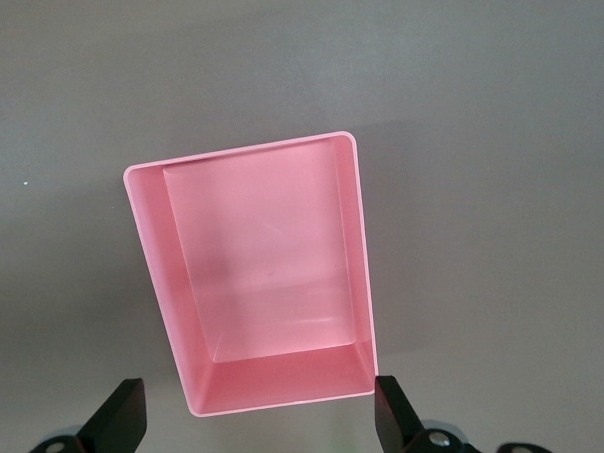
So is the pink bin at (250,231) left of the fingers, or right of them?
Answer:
Should be left.
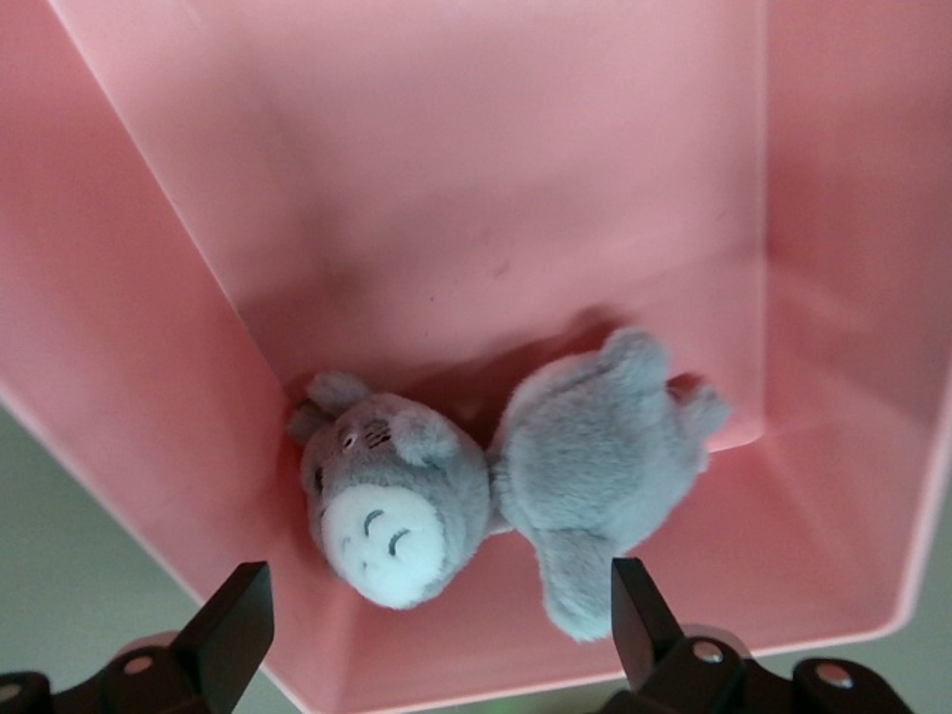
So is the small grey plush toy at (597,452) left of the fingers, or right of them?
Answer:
Should be right.
